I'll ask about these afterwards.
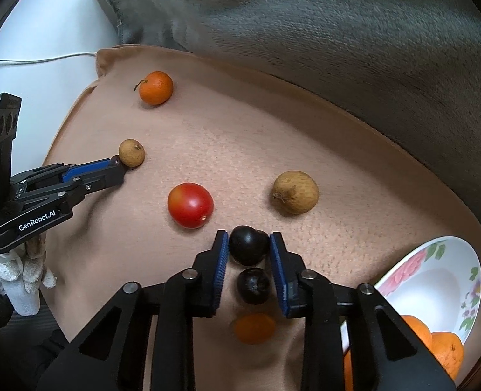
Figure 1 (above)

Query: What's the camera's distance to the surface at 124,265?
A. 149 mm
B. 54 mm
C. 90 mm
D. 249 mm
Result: A.
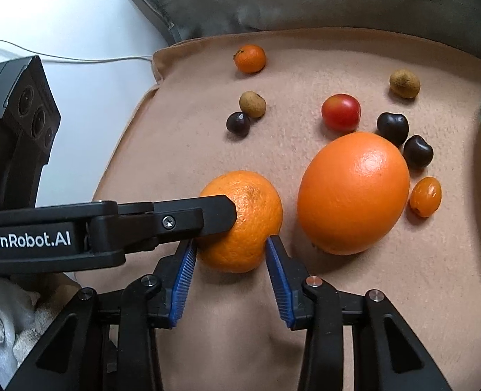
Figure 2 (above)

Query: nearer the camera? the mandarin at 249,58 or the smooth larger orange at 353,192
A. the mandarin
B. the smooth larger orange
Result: B.
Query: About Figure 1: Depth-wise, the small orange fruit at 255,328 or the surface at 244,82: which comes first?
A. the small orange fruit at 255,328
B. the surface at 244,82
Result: A.
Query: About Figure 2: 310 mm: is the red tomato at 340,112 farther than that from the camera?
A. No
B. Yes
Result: A.
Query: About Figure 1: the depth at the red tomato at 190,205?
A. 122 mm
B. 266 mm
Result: A.
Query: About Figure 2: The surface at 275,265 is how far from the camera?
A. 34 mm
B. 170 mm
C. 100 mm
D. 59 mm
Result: C.
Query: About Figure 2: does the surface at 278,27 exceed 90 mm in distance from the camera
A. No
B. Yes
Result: B.
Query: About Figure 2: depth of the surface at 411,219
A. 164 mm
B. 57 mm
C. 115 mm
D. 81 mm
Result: C.
